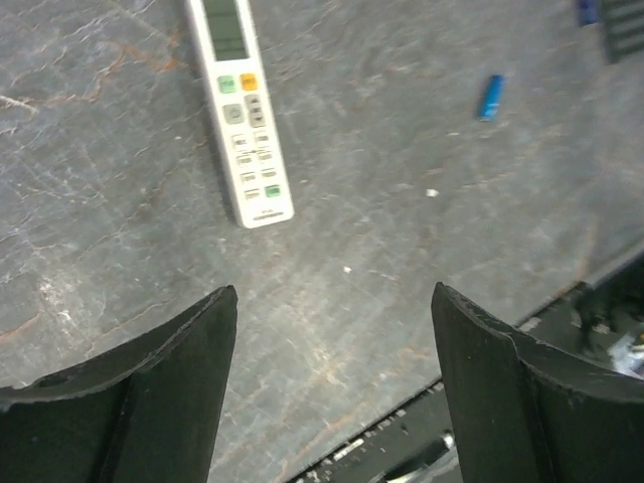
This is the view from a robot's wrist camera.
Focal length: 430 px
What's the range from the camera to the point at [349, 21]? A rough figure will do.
About 32 centimetres

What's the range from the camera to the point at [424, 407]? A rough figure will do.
About 36 centimetres

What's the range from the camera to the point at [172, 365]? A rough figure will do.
About 9 centimetres

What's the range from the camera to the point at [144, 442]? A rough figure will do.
About 8 centimetres

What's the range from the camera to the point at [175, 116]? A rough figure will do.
About 28 centimetres

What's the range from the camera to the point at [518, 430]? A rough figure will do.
About 8 centimetres

